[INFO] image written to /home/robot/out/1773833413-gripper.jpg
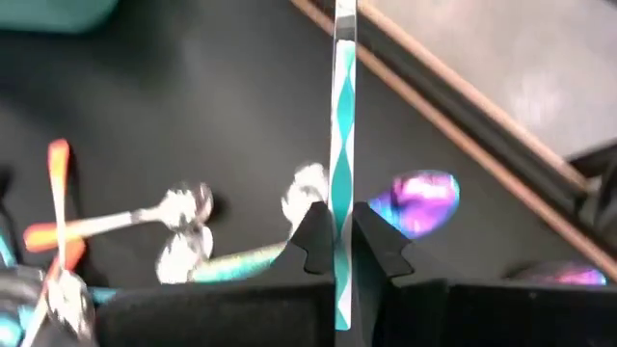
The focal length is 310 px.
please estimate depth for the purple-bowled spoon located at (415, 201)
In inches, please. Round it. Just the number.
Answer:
9
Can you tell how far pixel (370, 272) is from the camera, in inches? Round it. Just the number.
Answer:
3
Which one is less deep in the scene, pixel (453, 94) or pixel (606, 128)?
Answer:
pixel (453, 94)
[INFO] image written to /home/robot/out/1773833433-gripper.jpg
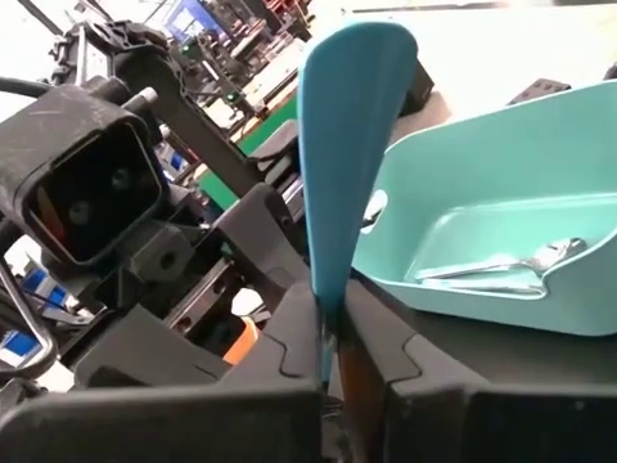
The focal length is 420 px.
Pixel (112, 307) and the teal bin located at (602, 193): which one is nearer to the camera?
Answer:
pixel (112, 307)
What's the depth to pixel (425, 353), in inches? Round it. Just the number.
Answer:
3
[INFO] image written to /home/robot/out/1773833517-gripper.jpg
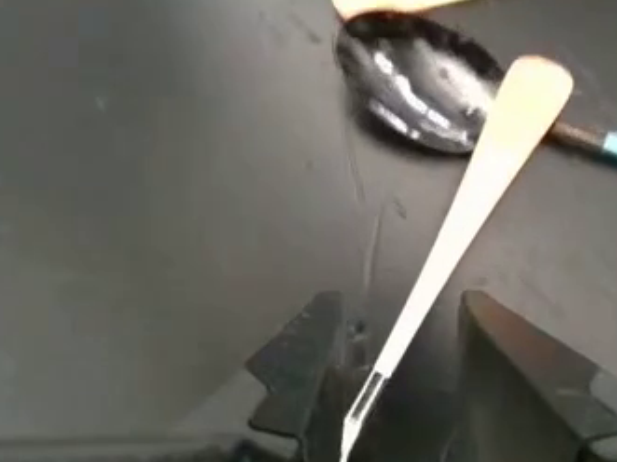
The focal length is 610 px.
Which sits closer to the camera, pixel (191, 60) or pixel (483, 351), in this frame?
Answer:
pixel (483, 351)
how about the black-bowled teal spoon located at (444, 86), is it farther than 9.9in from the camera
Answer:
no
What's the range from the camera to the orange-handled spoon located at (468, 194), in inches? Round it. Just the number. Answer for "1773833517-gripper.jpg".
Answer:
6
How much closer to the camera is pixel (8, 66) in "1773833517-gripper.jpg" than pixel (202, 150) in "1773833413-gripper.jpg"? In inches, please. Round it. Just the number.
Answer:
3
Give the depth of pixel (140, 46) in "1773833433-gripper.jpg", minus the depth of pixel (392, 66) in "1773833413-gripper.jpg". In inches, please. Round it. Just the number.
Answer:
5
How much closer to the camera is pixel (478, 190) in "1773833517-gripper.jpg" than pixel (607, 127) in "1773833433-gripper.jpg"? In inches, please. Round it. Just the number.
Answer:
9
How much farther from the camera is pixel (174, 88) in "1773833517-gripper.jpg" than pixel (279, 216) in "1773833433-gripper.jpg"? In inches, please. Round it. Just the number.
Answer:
1
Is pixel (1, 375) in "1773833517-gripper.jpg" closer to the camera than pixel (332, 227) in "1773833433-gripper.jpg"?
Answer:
no
